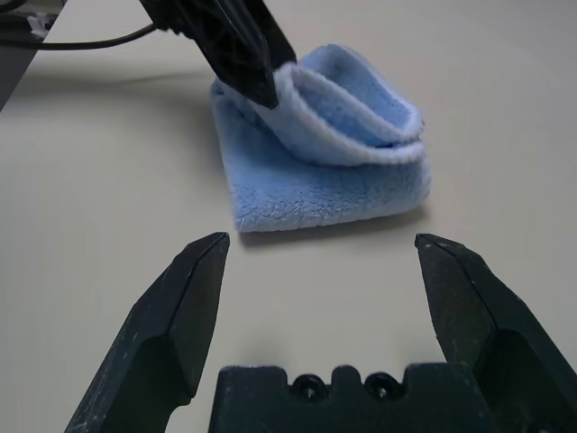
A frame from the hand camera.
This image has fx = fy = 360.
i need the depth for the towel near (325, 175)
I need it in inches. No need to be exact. about 9 in
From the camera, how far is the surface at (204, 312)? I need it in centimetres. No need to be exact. about 10 cm
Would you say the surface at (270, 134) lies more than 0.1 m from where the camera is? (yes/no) yes
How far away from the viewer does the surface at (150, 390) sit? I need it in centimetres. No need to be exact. about 7 cm
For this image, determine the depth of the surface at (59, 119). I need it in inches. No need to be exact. about 11 in
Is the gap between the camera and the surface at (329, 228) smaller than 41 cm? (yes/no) yes
